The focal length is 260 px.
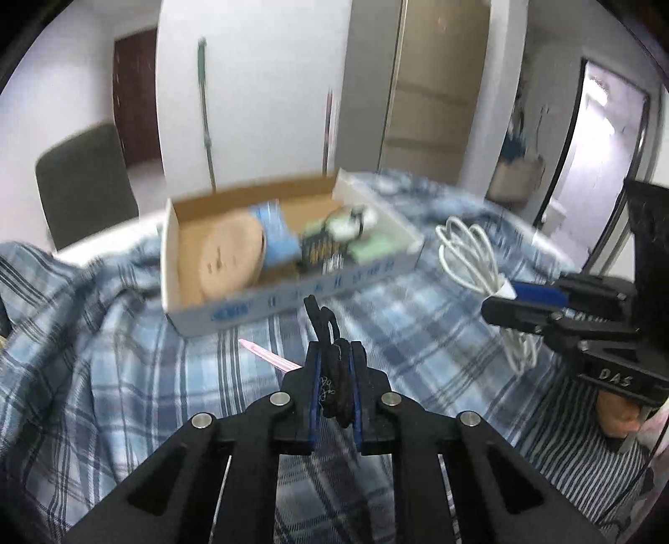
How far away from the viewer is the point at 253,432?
6.1cm

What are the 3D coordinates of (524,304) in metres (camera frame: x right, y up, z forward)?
(0.107, -0.012, 0.116)

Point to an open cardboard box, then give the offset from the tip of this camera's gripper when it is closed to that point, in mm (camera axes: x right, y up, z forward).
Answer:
(233, 309), offset (-74, 15, 48)

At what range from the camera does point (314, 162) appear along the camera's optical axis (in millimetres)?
1360

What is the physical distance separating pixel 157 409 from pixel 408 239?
0.898ft

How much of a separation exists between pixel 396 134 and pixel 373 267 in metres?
0.921

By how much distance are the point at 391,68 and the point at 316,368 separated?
1074mm

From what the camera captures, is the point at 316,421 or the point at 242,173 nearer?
the point at 316,421

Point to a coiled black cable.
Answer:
[330,372]

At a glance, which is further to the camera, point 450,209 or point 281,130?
point 281,130

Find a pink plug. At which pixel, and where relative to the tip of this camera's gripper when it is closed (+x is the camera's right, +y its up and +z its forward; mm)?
[271,357], offset (-44, -19, 44)

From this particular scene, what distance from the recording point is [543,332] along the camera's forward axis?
104mm

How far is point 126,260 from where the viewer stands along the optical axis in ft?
0.601

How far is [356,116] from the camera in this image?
104.3cm

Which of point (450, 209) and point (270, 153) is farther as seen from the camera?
point (270, 153)

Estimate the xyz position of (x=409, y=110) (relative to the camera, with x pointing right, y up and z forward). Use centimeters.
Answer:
(30.5, 69.1, 83.6)

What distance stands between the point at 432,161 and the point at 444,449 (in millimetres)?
1260

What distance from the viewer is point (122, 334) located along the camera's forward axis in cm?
14.1

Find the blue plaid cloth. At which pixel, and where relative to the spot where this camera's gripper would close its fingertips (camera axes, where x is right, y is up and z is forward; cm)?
(126, 356), offset (-14.9, -1.8, 0.3)

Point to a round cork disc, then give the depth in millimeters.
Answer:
(232,260), 185 millimeters

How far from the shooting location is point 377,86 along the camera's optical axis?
0.831m

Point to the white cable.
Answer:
(473, 251)

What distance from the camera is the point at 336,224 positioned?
25.0 centimetres
